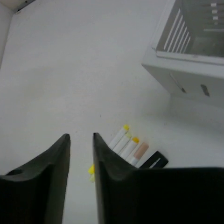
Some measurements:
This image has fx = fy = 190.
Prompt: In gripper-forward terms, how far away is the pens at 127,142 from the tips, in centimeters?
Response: 9.6 cm

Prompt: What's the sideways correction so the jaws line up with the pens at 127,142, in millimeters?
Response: 78 mm right

